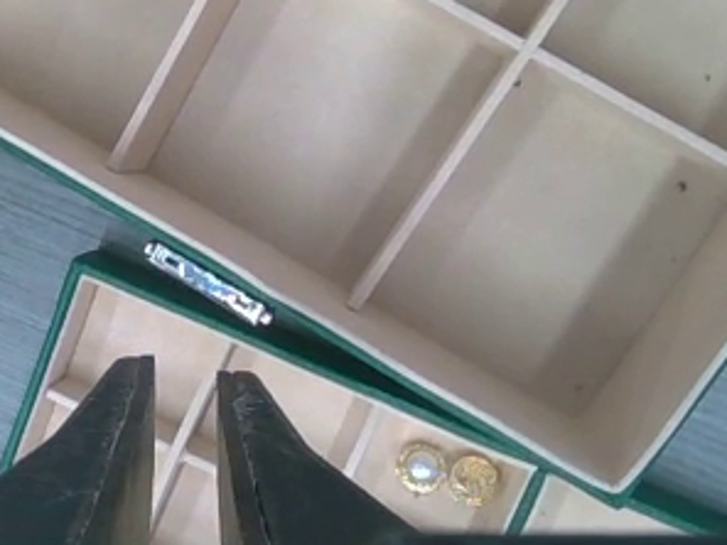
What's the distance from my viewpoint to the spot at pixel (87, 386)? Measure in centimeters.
29.9 centimeters.
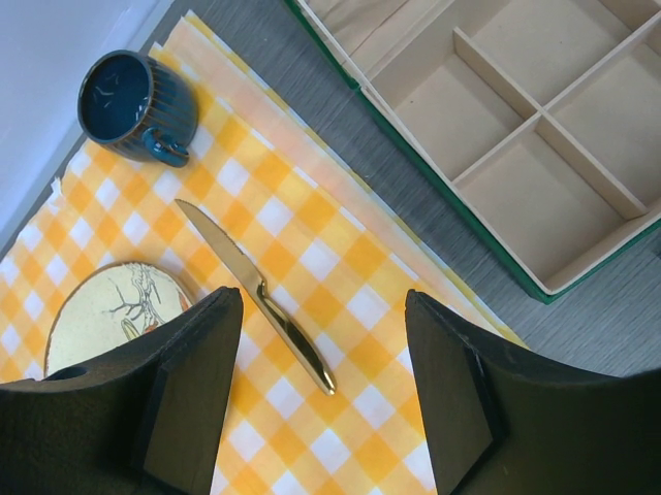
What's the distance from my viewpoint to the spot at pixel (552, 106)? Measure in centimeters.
24.1 centimeters.
